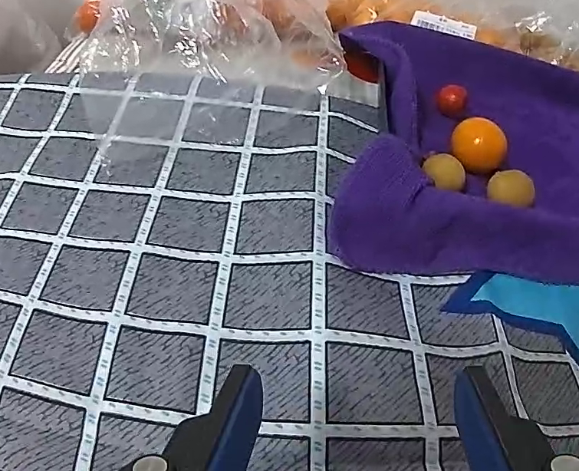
Prompt: Tell me the distance from the viewpoint to the spot at (340, 67). [centimeters] Roughly is fine.
Response: 35 cm

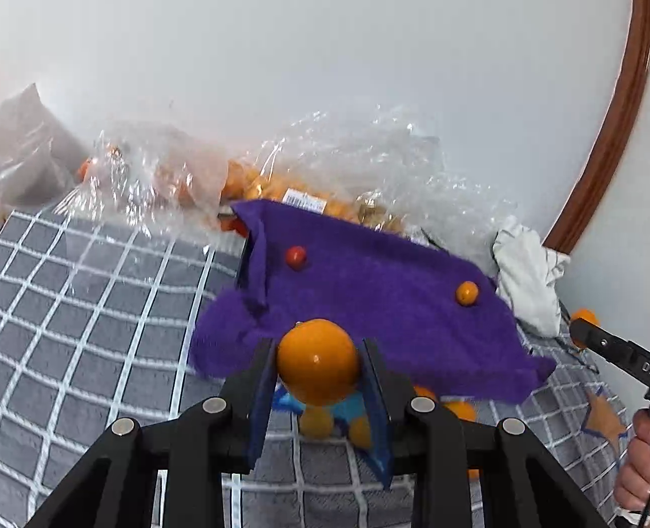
Prompt: Tell me the distance from the viewpoint to the spot at (97, 220). [centimeters] Roughly is fine.
Response: 25 cm

